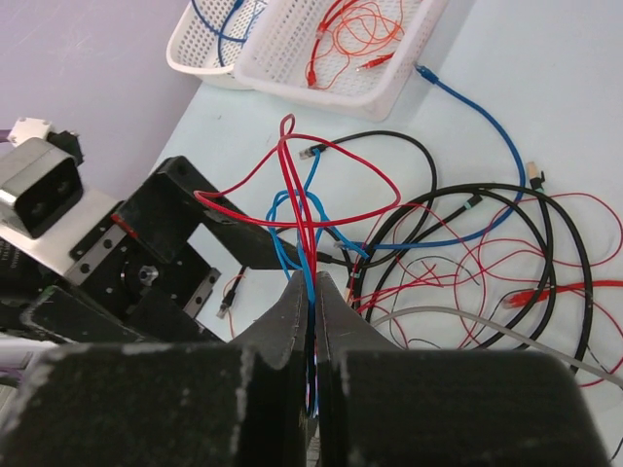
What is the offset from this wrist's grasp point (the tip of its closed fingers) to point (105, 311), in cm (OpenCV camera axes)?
(-12.7, 2.9, 8.0)

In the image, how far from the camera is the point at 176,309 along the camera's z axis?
0.859ft

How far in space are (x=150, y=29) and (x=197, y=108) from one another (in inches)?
6.31

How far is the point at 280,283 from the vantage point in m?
0.544

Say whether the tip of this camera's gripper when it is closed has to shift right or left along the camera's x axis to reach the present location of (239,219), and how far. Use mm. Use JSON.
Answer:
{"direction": "left", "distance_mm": 50}

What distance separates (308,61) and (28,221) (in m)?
0.547

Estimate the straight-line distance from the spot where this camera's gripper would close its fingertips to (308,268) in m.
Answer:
0.016

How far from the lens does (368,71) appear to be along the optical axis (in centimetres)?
58.4

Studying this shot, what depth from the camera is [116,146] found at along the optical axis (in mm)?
737

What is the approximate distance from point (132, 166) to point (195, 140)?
159mm

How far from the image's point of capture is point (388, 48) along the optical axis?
1.905ft

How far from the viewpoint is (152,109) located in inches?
30.18

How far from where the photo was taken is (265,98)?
0.676 m

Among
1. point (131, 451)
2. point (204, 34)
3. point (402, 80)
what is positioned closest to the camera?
point (131, 451)

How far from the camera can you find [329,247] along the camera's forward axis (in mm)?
526

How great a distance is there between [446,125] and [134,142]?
1.967 ft

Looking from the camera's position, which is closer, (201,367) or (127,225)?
(201,367)

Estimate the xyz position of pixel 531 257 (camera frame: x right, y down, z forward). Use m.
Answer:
(0.235, 0.023, 0.413)

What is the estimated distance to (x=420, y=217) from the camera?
1.587 ft

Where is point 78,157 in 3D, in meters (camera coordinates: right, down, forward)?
(-0.137, -0.045, 0.217)

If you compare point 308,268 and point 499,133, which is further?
point 499,133

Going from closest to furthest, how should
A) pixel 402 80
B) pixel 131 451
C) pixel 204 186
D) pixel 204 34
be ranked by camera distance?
pixel 131 451 < pixel 204 186 < pixel 402 80 < pixel 204 34

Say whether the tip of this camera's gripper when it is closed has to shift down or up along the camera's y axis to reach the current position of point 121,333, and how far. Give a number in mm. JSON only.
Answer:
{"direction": "down", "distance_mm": 38}

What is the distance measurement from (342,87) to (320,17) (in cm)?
15.3

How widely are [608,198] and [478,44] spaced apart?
27.3cm

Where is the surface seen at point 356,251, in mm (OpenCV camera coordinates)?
(53, 20, 494)

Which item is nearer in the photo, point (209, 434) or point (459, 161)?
point (209, 434)
